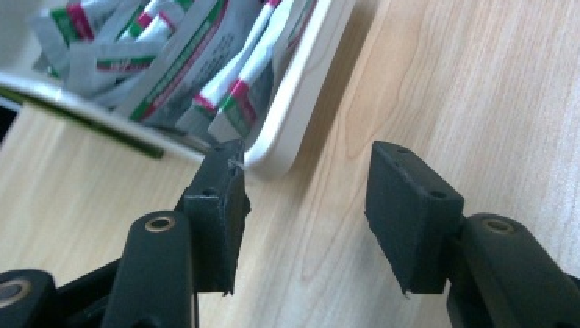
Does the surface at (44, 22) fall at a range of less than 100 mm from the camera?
No
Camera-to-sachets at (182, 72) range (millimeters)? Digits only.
144
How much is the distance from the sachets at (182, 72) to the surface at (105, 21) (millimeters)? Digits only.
56
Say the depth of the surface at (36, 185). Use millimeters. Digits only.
324
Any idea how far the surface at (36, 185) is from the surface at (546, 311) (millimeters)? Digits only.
397
